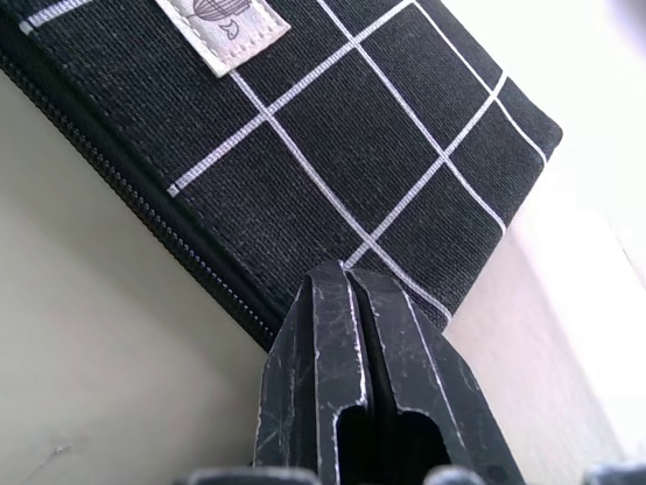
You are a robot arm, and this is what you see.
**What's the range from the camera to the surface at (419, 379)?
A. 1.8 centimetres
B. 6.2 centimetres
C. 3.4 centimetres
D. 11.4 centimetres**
B

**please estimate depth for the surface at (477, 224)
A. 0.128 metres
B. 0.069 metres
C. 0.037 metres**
A

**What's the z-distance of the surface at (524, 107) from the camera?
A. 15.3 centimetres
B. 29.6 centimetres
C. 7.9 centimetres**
A

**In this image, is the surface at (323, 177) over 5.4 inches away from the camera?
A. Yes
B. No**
B

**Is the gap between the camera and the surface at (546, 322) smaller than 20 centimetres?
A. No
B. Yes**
B

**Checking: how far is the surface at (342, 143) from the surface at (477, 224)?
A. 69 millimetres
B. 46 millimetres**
B

